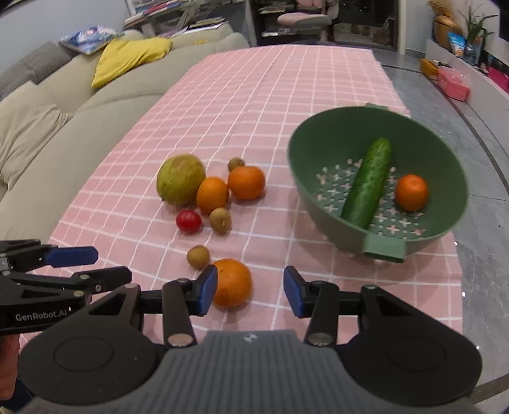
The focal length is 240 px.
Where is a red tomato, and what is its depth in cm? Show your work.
Location: (188, 221)
Endpoints: (189, 210), (189, 233)
Span in pixels = 233 − 210 = 23 px
True span ≈ 2.7 cm
Depth = focal length × true span ÷ span in pixels = 240 × 2.7 ÷ 23 = 28.2 cm
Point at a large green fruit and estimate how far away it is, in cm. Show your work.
Location: (180, 179)
Endpoints: (168, 204), (191, 154)
Span in pixels = √((191 − 168)² + (204 − 154)²) = 55 px
True span ≈ 6.8 cm
Depth = focal length × true span ÷ span in pixels = 240 × 6.8 ÷ 55 = 29.7 cm
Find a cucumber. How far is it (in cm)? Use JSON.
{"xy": [367, 183], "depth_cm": 23.2}
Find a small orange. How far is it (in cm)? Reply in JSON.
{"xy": [411, 192], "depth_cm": 22.5}
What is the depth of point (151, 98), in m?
0.672
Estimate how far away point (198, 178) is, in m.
0.285
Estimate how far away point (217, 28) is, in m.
1.141
